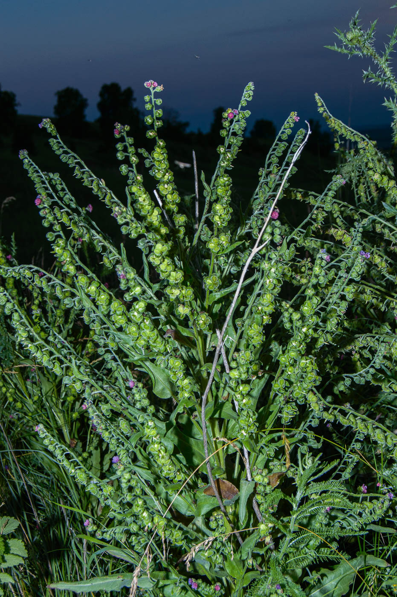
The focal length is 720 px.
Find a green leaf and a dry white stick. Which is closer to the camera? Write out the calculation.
Green leaf: pixel (103, 583), depth ≈ 89.7 cm
Dry white stick: pixel (234, 302), depth ≈ 78.0 cm
Depths: 78.0 < 89.7
Answer: dry white stick
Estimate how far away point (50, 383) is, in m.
1.23
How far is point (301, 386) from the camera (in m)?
0.85
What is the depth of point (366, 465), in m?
1.09
